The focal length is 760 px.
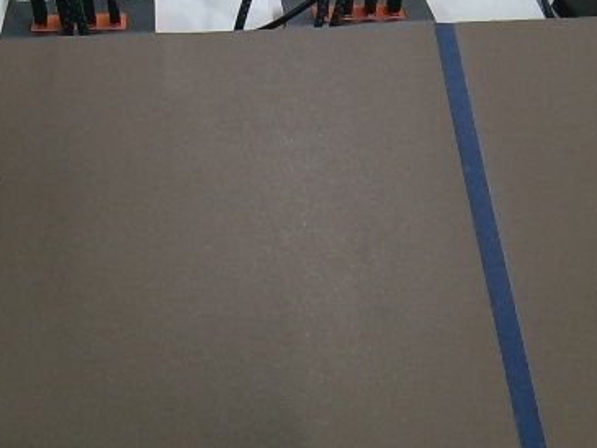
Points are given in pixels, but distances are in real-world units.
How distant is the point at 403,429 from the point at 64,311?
145 mm

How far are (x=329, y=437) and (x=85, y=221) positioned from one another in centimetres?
13.8

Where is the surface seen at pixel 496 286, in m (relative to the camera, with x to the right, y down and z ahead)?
(0.084, 0.027, 0.333)

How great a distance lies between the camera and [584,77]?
0.391 meters

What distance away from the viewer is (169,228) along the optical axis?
0.327 m

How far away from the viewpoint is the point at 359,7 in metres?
0.495

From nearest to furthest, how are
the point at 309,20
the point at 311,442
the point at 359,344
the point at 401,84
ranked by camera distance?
1. the point at 311,442
2. the point at 359,344
3. the point at 401,84
4. the point at 309,20

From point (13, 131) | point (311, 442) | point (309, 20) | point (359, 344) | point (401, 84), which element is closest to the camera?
point (311, 442)

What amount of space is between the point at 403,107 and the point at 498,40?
66mm

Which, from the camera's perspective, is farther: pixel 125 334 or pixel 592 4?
pixel 592 4

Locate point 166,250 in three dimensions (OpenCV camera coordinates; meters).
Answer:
(-0.057, 0.012, 0.322)

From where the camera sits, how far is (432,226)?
1.125ft

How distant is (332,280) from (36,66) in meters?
0.175

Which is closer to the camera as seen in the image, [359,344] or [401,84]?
[359,344]

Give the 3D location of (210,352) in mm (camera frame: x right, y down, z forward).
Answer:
(-36, 52, 303)

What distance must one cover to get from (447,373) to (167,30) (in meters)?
0.311

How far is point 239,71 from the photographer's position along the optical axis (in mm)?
370

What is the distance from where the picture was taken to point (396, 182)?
35.1 cm

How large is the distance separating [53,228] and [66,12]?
18.8cm

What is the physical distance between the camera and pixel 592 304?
1.096 ft

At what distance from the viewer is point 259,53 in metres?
0.376

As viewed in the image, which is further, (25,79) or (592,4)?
(592,4)

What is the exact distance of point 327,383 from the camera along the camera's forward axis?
30.4 centimetres
